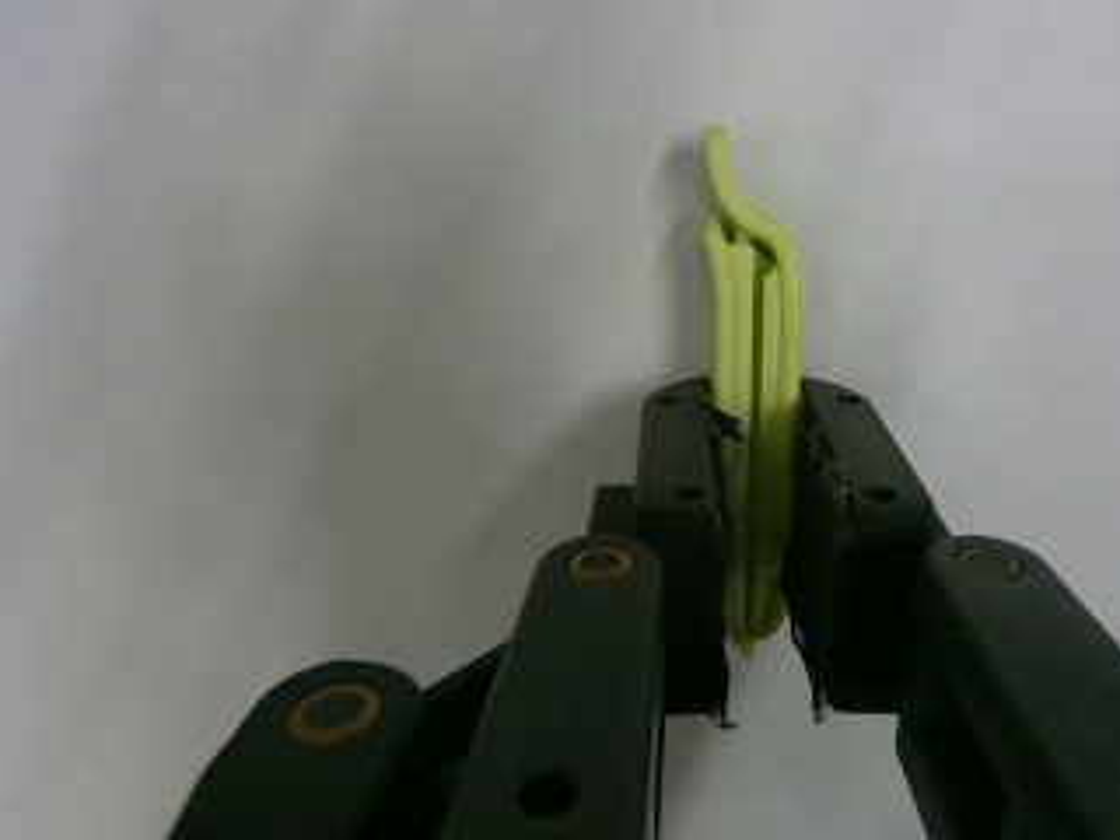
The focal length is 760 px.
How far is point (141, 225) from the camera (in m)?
0.099
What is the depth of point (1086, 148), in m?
0.100
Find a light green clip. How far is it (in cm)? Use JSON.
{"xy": [747, 243], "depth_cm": 8.3}
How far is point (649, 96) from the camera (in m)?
0.098
